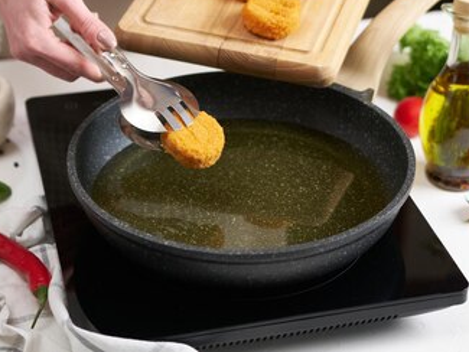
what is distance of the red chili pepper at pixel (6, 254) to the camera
133 centimeters

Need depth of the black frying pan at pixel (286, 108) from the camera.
146 centimeters

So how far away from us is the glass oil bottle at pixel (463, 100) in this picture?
141 centimeters

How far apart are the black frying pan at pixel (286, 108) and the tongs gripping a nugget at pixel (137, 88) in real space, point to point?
16 centimeters

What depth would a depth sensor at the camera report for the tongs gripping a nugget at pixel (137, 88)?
136 centimeters

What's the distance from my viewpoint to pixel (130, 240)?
125 centimeters

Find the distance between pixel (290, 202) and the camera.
135 centimeters

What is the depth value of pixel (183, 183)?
137 centimeters

